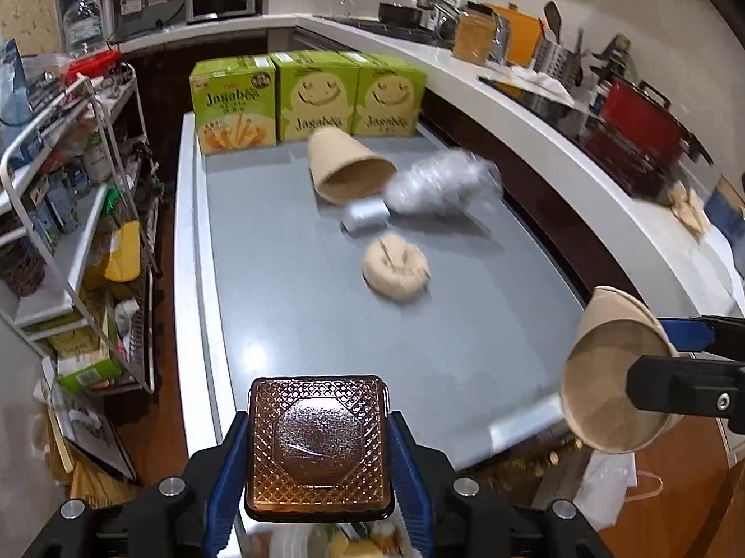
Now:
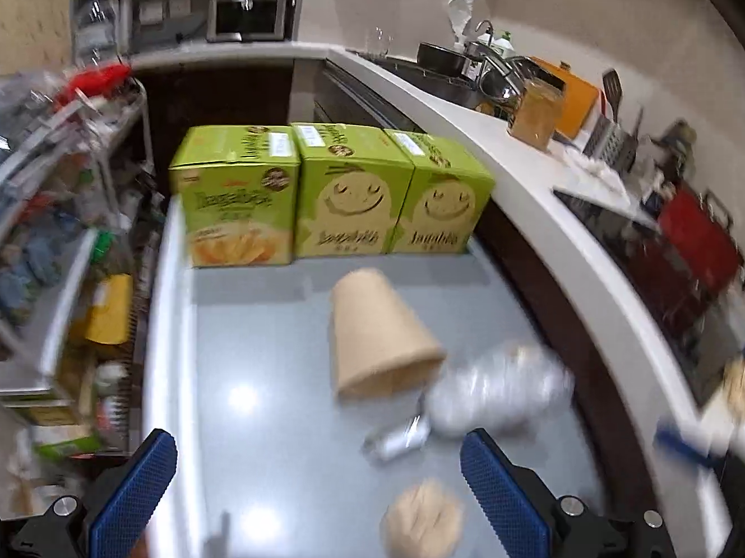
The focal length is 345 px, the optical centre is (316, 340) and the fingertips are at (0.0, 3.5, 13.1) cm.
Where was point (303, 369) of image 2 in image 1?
[292, 197]
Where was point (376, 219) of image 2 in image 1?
[338, 108]
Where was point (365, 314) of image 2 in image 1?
[328, 145]
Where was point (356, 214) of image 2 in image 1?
[322, 104]
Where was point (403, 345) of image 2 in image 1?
[357, 154]
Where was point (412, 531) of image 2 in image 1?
[384, 267]
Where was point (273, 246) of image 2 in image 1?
[263, 131]
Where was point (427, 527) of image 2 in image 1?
[397, 263]
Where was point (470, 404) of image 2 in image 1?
[415, 188]
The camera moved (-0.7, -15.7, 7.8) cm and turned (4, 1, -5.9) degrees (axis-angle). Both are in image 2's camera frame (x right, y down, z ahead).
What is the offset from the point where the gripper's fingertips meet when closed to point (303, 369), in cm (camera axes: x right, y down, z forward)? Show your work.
Same point in image 1: (292, 197)
Lens distortion: too large to triangulate
Estimated depth ≈ 28.0 cm
Right of the camera = (x − centre x) × depth / focal length = (303 − 316) × 28.0 / 345 = -1.1 cm
Down from the camera = (y − centre y) × depth / focal length = (369 − 340) × 28.0 / 345 = 2.4 cm
Offset = (right, down, depth) − fingertips = (-1.1, 2.4, 28.0) − (0.0, 3.5, 13.1) = (-1.1, -1.1, 14.9) cm
Between the fingers? no
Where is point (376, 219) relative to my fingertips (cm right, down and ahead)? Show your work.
Same point in image 1: (338, 108)
Lens distortion: too large to triangulate
Estimated depth ≈ 32.6 cm
Right of the camera ≈ 6.0 cm
Down from the camera ≈ -12.1 cm
Offset = (right, down, depth) − fingertips = (6.0, -12.1, 32.6) − (0.0, 3.5, 13.1) = (6.0, -15.6, 19.5) cm
Between the fingers? no
